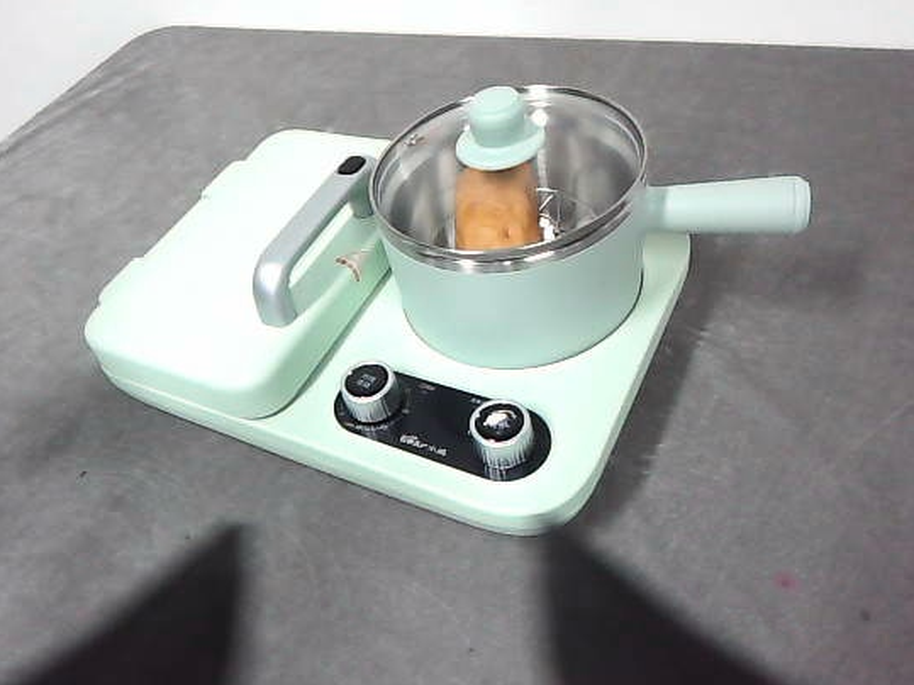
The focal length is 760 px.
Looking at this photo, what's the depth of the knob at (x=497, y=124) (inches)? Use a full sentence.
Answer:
Along the camera's viewing axis, the knob at (x=497, y=124) is 16.0 in out.
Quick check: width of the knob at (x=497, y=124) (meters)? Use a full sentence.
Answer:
To grasp the knob at (x=497, y=124), the gripper must open about 0.043 m.
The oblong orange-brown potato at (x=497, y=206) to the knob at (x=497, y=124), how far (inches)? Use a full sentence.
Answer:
The straight-line distance between the oblong orange-brown potato at (x=497, y=206) and the knob at (x=497, y=124) is 1.8 in.
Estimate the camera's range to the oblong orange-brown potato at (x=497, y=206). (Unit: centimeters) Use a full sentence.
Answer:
From where the picture was taken, the oblong orange-brown potato at (x=497, y=206) is about 42.9 cm away.
